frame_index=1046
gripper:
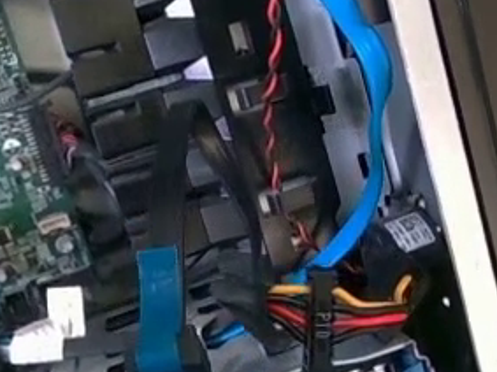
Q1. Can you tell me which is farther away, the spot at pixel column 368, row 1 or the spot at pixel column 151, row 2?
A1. spot at pixel column 151, row 2

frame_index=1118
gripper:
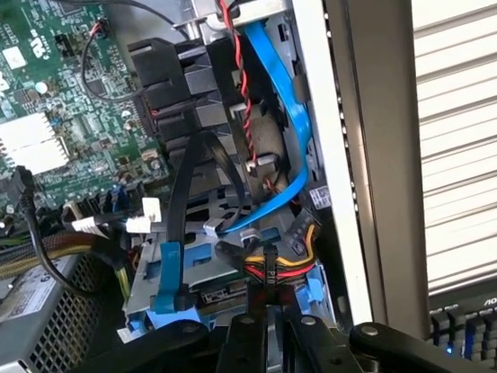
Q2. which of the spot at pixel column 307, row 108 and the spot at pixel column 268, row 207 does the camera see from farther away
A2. spot at pixel column 268, row 207

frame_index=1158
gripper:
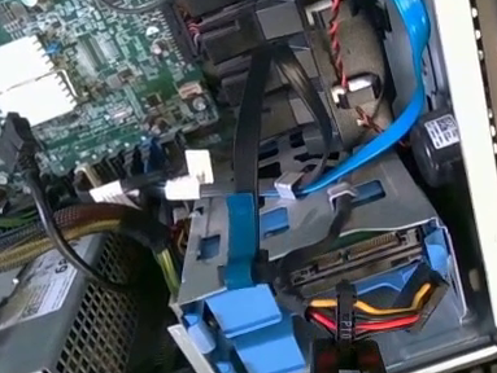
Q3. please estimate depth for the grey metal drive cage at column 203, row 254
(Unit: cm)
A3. 23.4

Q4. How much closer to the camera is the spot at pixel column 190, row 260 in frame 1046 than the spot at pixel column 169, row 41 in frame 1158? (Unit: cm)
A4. 4.3

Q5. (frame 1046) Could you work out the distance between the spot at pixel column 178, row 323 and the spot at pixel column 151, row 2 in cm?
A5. 12.6

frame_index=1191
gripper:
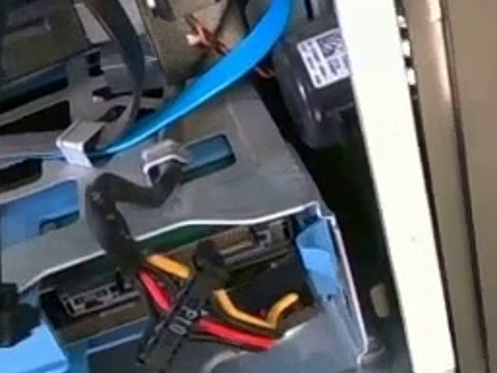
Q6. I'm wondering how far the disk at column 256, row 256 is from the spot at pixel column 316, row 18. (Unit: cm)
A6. 5.9

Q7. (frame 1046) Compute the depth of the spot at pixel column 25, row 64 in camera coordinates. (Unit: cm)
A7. 29.4

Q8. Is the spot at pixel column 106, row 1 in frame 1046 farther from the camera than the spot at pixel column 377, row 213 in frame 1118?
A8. Yep

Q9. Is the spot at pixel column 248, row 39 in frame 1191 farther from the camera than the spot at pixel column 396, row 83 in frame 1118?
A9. Yep

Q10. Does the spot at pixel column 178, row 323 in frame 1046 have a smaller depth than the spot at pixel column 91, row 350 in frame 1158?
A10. Yep

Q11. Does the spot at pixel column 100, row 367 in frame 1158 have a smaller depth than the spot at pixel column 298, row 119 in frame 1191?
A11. Nope

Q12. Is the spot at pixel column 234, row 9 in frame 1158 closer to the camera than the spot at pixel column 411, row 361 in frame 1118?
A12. Nope

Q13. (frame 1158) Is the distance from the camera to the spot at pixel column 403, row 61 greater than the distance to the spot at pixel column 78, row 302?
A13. Nope

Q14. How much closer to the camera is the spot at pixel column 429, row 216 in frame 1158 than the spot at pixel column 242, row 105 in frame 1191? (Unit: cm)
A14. 3.2

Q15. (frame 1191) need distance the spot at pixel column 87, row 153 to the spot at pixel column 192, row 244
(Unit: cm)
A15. 5.1

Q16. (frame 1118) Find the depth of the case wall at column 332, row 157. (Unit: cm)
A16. 15.4

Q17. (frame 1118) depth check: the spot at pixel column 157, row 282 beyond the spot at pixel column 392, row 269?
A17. Yep

